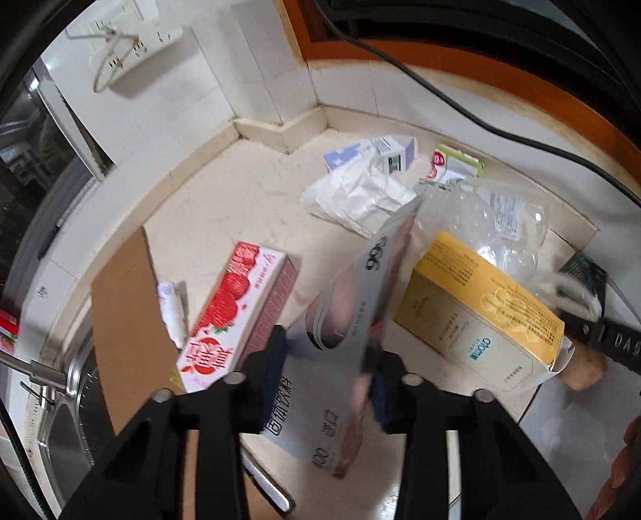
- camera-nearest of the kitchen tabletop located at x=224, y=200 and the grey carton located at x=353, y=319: grey carton
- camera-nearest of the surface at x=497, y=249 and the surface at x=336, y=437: surface at x=336, y=437
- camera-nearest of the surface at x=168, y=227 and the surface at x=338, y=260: surface at x=338, y=260
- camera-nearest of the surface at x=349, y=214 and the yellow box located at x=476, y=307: yellow box located at x=476, y=307
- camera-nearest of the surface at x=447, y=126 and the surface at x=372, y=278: surface at x=372, y=278
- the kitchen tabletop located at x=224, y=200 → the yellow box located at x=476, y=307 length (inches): 12
